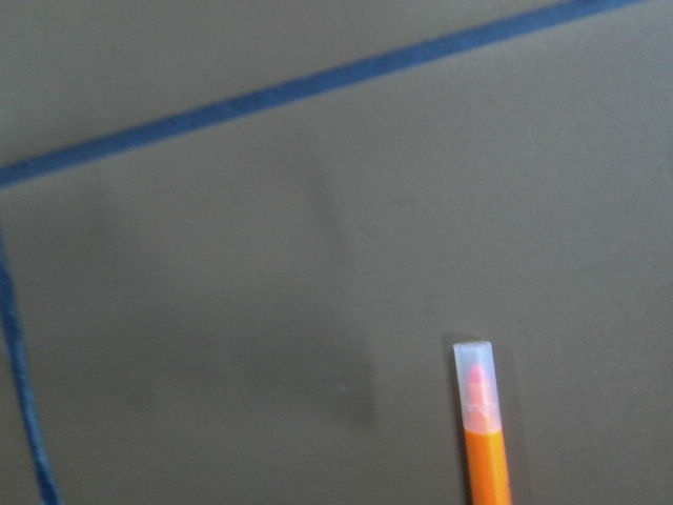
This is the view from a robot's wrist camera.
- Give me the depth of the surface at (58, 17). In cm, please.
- Roughly 23.6cm
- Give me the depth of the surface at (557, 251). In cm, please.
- Roughly 21.8cm
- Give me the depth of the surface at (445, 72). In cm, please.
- Roughly 22.4cm
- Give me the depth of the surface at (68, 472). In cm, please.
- Roughly 22.7cm
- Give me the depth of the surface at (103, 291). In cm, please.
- Roughly 22.9cm
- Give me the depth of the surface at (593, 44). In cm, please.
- Roughly 22.0cm
